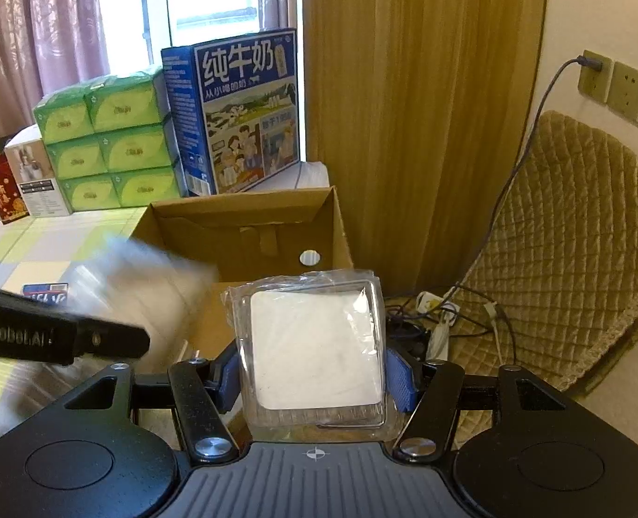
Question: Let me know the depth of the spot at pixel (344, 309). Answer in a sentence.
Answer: The z-distance from the camera to the spot at pixel (344, 309) is 137 millimeters.

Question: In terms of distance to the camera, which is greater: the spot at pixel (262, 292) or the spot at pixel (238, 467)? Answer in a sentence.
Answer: Comparing the spot at pixel (238, 467) and the spot at pixel (262, 292), the more distant object is the spot at pixel (262, 292).

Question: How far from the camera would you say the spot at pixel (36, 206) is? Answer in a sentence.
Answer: The camera is separated from the spot at pixel (36, 206) by 561 millimeters.

